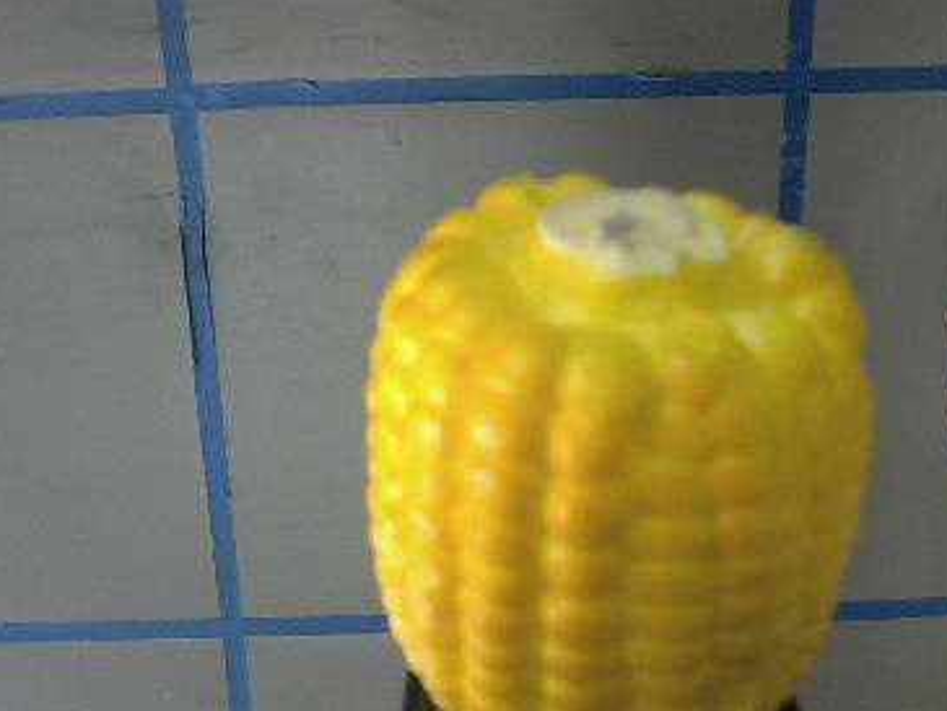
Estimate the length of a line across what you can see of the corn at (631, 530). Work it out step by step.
Actual span ≈ 4.7 cm
Edge pixels: (372, 530), (854, 530)
Apparent span = 854 − 372 = 482 px
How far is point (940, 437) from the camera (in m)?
0.515
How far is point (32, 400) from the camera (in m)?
0.502
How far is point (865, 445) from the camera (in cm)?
11.4
